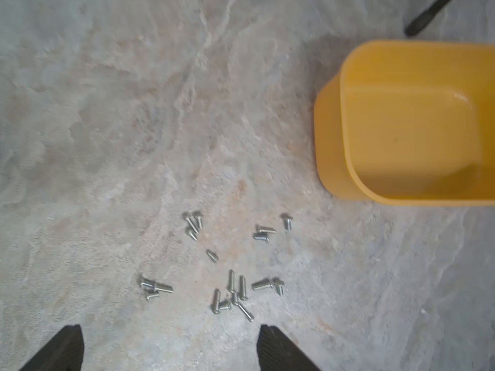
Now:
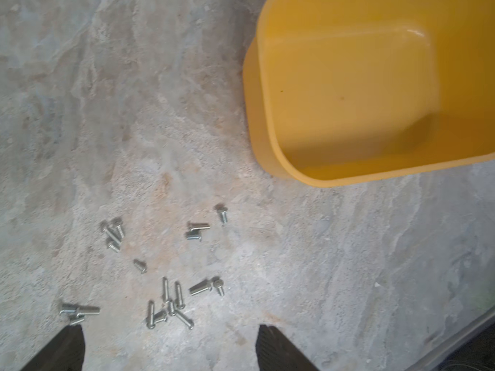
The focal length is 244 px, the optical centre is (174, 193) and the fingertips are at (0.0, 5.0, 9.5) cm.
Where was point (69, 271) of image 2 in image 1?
[151, 250]
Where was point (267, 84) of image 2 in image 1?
[345, 115]
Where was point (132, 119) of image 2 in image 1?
[219, 132]
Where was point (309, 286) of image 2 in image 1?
[359, 301]
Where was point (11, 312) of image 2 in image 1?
[97, 277]
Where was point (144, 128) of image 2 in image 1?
[228, 141]
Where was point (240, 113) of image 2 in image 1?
[308, 141]
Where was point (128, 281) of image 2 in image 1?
[199, 268]
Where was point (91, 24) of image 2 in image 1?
[196, 57]
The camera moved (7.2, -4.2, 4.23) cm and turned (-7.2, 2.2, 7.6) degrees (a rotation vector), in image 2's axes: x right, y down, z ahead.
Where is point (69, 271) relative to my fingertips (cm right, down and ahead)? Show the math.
Match in image 1: (151, 250)
Lens distortion: small
Corrected for the turn = (151, 250) rotated by (7.2, -2.2, -7.6) degrees = (148, 222)
Shift in x = 148 - 69 = 79 px
Pixels from centre = 148 - 174 = -26 px
Depth = (focal length * move right - pixels from centre * move ahead) / shift = (244 * 7.2 - (-26) * 4.23) / 79 = (1756.8 - (-109.98)) / 79 = 1866.78 / 79 = 23.6 cm
Right of the camera ≈ -10.1 cm
Down from the camera ≈ 7.1 cm
From the fingertips = (right, down, depth) - fingertips = (-10.1, 7.1, 23.6) - (0.0, 5.0, 9.5) = (-10.1, 2.1, 14.1) cm
Would the fingertips close on that exact spot? no
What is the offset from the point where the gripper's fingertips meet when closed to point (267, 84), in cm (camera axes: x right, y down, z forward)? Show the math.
Match in image 1: (345, 115)
Lens distortion: small
Corrected for the turn = (345, 115) rotated by (7.2, -2.2, -7.6) degrees = (326, 60)
Shift in x = 326 - 267 = 59 px
Pixels from centre = 326 - 174 = 152 px
Depth = (focal length * move right - pixels from centre * move ahead) / shift = (244 * 7.2 - 152 * 4.23) / 59 = (1756.8 - 642.96) / 59 = 1113.84 / 59 = 18.9 cm
Right of the camera ≈ 7.2 cm
Down from the camera ≈ -8.0 cm
From the fingertips = (right, down, depth) - fingertips = (7.2, -8.0, 18.9) - (0.0, 5.0, 9.5) = (7.2, -13.0, 9.4) cm
Would the fingertips close on that exact spot? no
